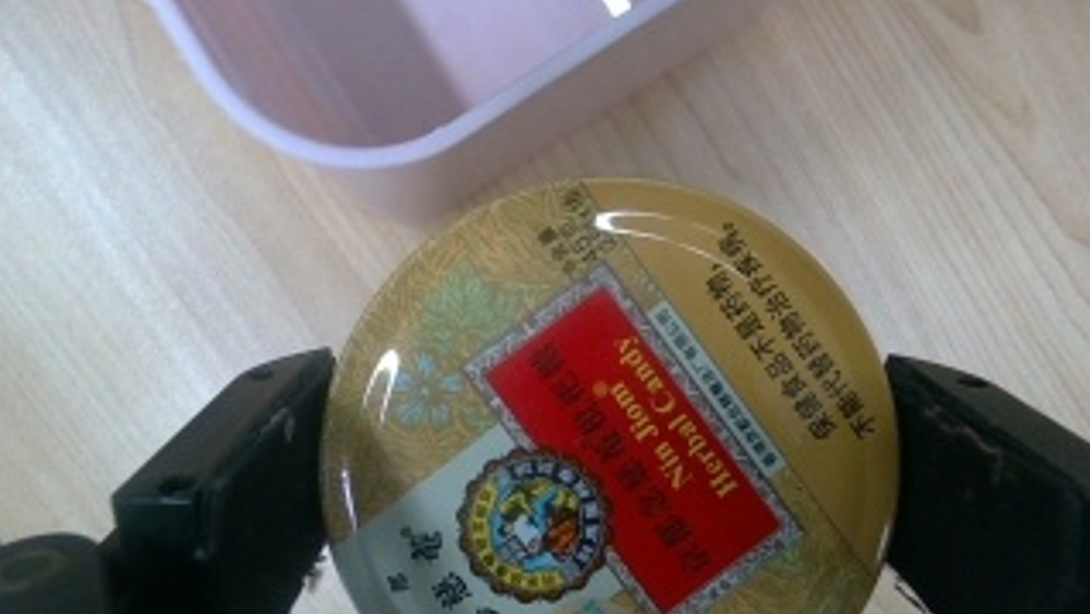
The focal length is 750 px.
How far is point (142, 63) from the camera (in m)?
0.220
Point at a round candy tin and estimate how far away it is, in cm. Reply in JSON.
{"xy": [611, 444], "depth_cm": 8.2}
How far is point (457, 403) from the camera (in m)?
0.083
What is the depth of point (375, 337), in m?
0.083
